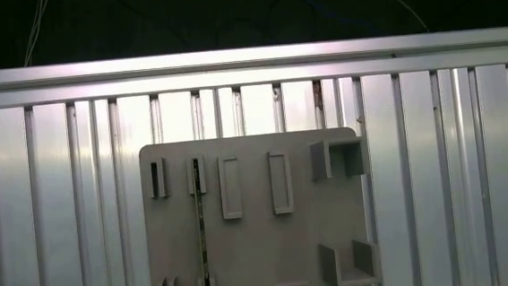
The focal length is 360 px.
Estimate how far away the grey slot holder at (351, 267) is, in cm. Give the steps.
Actual size ≈ 4.8 cm
Edge pixels: (322, 267), (377, 261)
Size in pixels = √((377 - 322)² + (267 - 261)²) = 55 px
Distance = focal length × actual size / size in pixels = 360 × 4.8 / 55 = 31.4 cm
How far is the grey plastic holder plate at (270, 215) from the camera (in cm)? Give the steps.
Actual size ≈ 20.5 cm
Edge pixels: (149, 261), (365, 238)
Size in pixels = √((365 - 149)² + (261 - 238)²) = 217 px
Distance = focal length × actual size / size in pixels = 360 × 20.5 / 217 = 34.0 cm
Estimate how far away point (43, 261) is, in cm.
33.3
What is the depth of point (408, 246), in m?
0.34
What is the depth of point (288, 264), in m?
0.33
